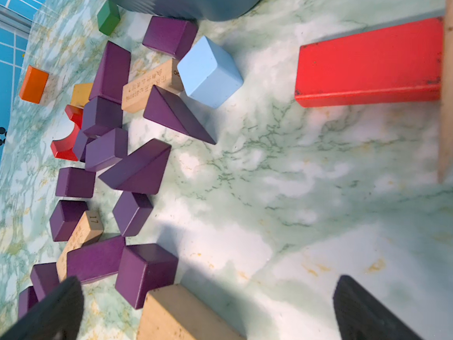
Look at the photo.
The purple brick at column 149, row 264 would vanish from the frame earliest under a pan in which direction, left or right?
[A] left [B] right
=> [B]
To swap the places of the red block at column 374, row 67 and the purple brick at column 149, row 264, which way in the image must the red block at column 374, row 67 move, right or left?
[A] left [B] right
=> [A]
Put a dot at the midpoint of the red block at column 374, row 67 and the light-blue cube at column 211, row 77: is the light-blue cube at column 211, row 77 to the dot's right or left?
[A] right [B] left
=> [B]
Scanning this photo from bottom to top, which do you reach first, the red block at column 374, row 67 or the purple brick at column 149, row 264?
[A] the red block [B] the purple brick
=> [B]
